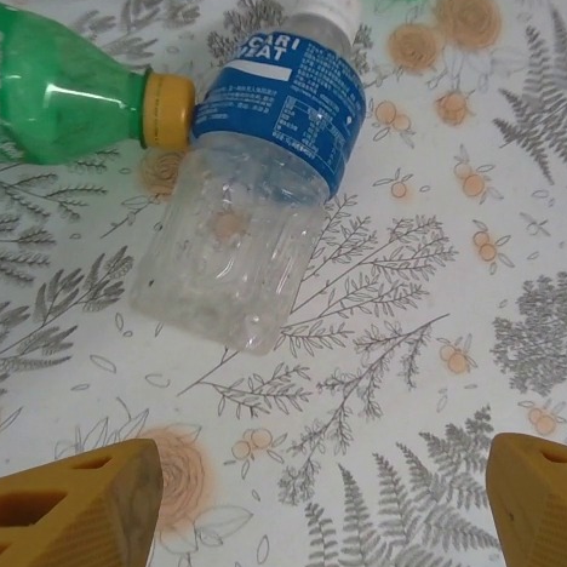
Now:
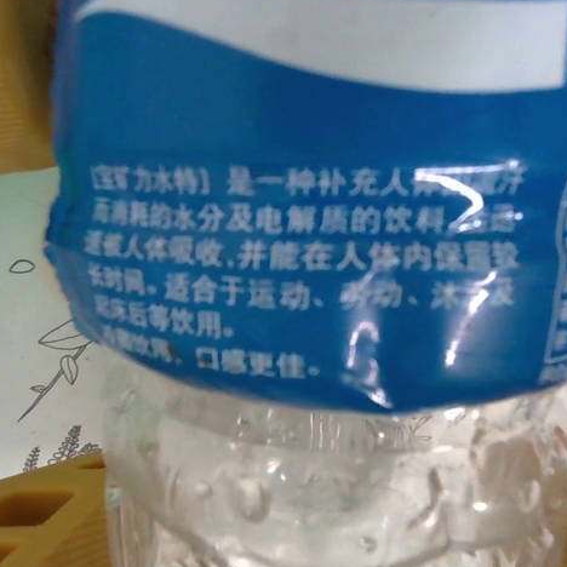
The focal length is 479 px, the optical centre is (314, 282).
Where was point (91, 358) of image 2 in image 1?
[143, 214]
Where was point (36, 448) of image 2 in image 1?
[104, 253]
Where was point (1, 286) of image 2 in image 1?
[114, 176]
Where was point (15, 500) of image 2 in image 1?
on the gripper
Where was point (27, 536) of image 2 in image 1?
on the gripper
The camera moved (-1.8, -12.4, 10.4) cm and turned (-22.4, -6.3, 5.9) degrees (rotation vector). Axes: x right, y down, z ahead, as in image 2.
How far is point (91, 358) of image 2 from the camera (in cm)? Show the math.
In image 1: (143, 214)
Lens distortion: small
Without the rotation = (143, 214) rotated by (22.4, 6.3, -5.9) degrees = (165, 26)
Disparity in y = 26 - 358 = -332 px
Pixels from centre = 26 - 282 = -256 px
Depth = (focal length * move down - pixels from centre * move ahead) / disparity = (479 * (-12.4) - (-256) * 10.4) / (-332) = (-5939.6 - (-2662.4)) / (-332) = -3277.2 / (-332) = 9.9 cm
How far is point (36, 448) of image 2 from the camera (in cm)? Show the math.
In image 1: (104, 253)
Lens distortion: small
Without the rotation = (104, 253) rotated by (22.4, 6.3, -5.9) degrees = (136, 77)
Disparity in y = 77 - 448 = -371 px
Pixels from centre = 77 - 282 = -205 px
Depth = (focal length * move down - pixels from centre * move ahead) / disparity = (479 * (-12.4) - (-205) * 10.4) / (-371) = (-5939.6 - (-2132)) / (-371) = -3807.6 / (-371) = 10.3 cm
